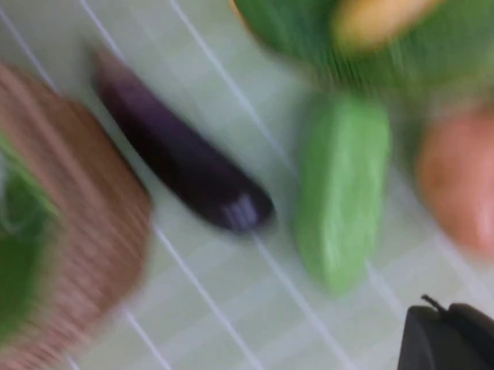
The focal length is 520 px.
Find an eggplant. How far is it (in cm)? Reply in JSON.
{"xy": [202, 176], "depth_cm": 29.9}
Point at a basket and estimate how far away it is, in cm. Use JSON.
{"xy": [16, 362], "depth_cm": 20.1}
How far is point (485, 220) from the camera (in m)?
0.269
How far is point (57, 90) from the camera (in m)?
0.336
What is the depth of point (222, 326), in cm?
32.2
